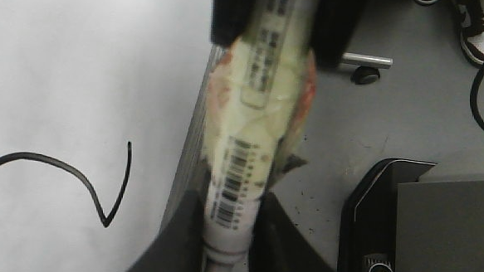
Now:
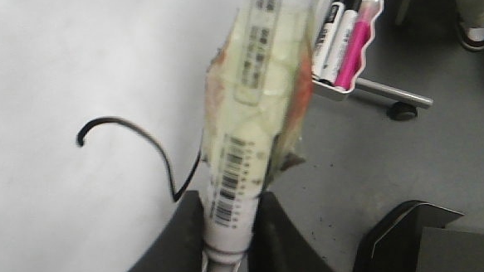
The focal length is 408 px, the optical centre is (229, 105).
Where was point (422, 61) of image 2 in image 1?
[378, 22]
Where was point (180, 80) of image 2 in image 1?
[91, 100]
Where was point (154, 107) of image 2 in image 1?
[65, 134]
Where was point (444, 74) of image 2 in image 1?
[401, 31]
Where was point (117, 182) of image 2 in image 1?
[35, 220]
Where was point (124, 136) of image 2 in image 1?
[34, 170]
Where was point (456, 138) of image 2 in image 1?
[420, 92]
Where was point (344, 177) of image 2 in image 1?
[319, 148]
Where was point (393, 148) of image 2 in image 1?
[361, 112]
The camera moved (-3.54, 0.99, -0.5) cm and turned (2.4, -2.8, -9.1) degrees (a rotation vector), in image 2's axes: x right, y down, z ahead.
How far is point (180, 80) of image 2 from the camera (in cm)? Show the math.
Match in image 1: (91, 100)
Lens distortion: small
Without the rotation = (91, 100) rotated by (-2.4, 2.8, 9.1) degrees = (114, 97)
Disparity in x = 114 - 180 = -66 px
Pixels from centre = 114 - 229 = -115 px
Depth = (focal length · move right - pixels from centre · move ahead) / disparity = (408 · (-3.54) - (-115) · (-0.5)) / (-66) = (-1444.32 - 57.5) / (-66) = -1501.82 / (-66) = 22.8 cm
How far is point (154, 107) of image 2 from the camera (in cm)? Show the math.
Match in image 1: (65, 134)
Lens distortion: small
Without the rotation = (65, 134) rotated by (-2.4, 2.8, 9.1) degrees = (83, 126)
Disparity in x = 83 - 154 = -71 px
Pixels from centre = 83 - 229 = -146 px
Depth = (focal length · move right - pixels from centre · move ahead) / disparity = (408 · (-3.54) - (-146) · (-0.5)) / (-71) = (-1444.32 - 73) / (-71) = -1517.32 / (-71) = 21.4 cm
